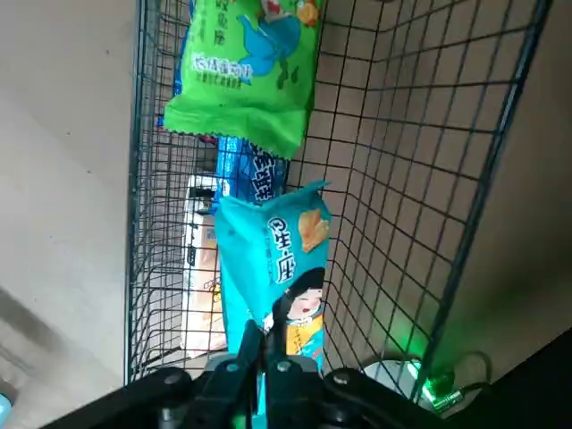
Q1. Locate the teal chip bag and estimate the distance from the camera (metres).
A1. 273,260, 0.14m

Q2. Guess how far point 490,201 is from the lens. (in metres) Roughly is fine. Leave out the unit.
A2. 0.61

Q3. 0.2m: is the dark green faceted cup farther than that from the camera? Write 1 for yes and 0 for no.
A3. Can't see any dark green faceted cup

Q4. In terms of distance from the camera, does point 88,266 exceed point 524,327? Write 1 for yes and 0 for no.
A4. 0

